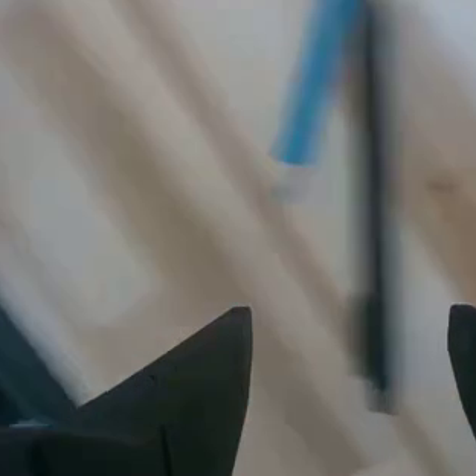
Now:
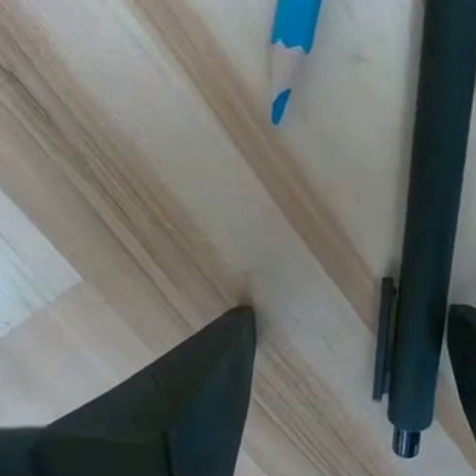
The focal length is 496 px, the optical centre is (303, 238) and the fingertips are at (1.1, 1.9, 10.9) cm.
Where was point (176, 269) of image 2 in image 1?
[219, 283]
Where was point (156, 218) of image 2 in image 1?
[212, 253]
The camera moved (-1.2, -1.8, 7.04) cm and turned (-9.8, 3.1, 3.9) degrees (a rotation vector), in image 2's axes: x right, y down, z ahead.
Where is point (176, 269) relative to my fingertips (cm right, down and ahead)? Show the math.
In image 1: (219, 283)
Lens distortion: small
With the camera's turn undone = (219, 283) rotated by (9.8, -3.1, -3.9) degrees = (192, 205)
Shift in y = 205 - 269 = -64 px
Pixels from centre = 205 - 238 = -33 px
Depth = (focal length * move down - pixels from centre * move ahead) / shift = (496 * (-1.8) - (-33) * 7.04) / (-64) = (-892.8 - (-232.32)) / (-64) = -660.48 / (-64) = 10.3 cm
Right of the camera = (x - centre x) * depth / focal length = (176 - 303) * 10.3 / 496 = -2.6 cm
Down from the camera = (y - centre y) * depth / focal length = (269 - 238) * 10.3 / 496 = 0.6 cm
Offset = (right, down, depth) - fingertips = (-2.6, 0.6, 10.3) - (1.1, 1.9, 10.9) = (-3.7, -1.3, -0.6) cm
Would closing now pinch that exact spot? maybe
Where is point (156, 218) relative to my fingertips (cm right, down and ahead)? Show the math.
In image 1: (212, 253)
Lens distortion: small
With the camera's turn undone = (212, 253) rotated by (9.8, -3.1, -3.9) degrees = (181, 175)
Shift in y = 175 - 218 = -43 px
Pixels from centre = 175 - 238 = -63 px
Depth = (focal length * move down - pixels from centre * move ahead) / shift = (496 * (-1.8) - (-63) * 7.04) / (-43) = (-892.8 - (-443.52)) / (-43) = -449.28 / (-43) = 10.4 cm
Right of the camera = (x - centre x) * depth / focal length = (156 - 303) * 10.4 / 496 = -3.1 cm
Down from the camera = (y - centre y) * depth / focal length = (218 - 238) * 10.4 / 496 = -0.4 cm
Offset = (right, down, depth) - fingertips = (-3.1, -0.4, 10.4) - (1.1, 1.9, 10.9) = (-4.2, -2.3, -0.5) cm
Would closing now pinch that exact spot? no
